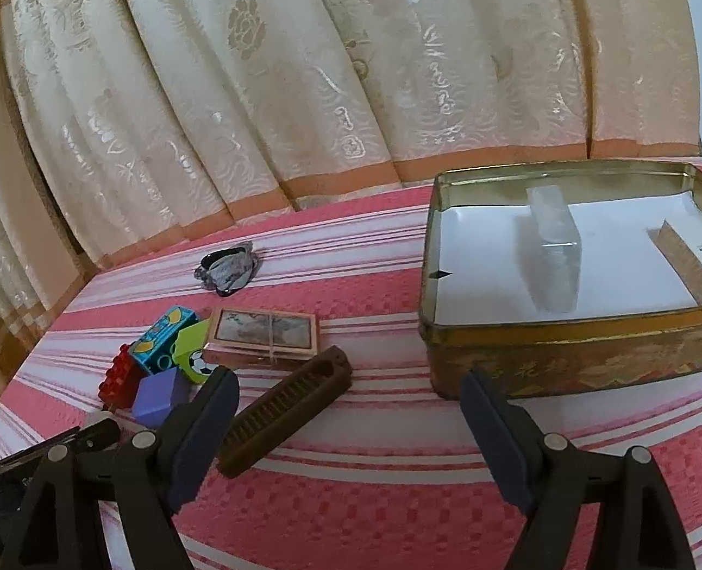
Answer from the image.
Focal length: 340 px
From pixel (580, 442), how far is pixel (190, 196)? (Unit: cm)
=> 51.8 centimetres.
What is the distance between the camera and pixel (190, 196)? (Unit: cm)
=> 44.3 centimetres.
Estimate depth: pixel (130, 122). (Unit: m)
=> 0.359 metres.
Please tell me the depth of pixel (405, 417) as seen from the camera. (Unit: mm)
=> 165 millimetres.
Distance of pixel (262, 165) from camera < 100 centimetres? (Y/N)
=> Y.
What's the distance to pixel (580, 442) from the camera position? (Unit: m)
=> 0.118 metres.
